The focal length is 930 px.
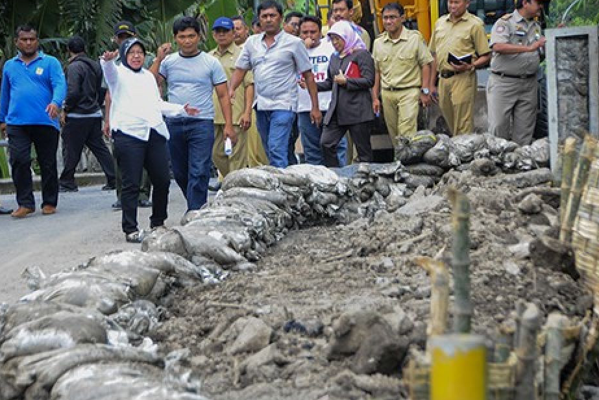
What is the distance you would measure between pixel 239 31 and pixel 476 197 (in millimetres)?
5201

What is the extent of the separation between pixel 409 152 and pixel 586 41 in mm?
2984

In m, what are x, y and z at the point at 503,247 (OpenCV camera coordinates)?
(1.26, 0.29, 5.73)

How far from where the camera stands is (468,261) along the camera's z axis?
2816mm

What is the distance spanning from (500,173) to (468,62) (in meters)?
1.86

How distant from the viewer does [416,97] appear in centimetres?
1011

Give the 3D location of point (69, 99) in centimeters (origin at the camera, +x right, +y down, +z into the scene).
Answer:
(-280, -122, 1133)

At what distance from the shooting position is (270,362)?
14.0 ft

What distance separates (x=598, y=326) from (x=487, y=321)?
614mm

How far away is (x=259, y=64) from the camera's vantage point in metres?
9.27

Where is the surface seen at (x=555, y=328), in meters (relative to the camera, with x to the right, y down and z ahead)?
(0.91, 0.45, 3.28)

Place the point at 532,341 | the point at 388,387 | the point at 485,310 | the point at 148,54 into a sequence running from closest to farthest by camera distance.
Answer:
1. the point at 532,341
2. the point at 388,387
3. the point at 485,310
4. the point at 148,54

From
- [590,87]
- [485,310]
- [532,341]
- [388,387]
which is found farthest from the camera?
[590,87]

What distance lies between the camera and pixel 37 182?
45.5ft

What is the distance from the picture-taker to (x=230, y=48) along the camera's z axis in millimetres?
10484

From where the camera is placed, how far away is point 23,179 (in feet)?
33.0

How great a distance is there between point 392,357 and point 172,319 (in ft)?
5.77

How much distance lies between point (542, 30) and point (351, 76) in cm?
274

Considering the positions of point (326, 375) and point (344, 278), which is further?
point (344, 278)

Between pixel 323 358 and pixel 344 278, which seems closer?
pixel 323 358

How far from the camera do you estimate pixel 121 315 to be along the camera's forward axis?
4.84 meters

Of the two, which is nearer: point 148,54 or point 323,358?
point 323,358

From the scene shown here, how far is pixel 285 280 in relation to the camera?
5.94 metres
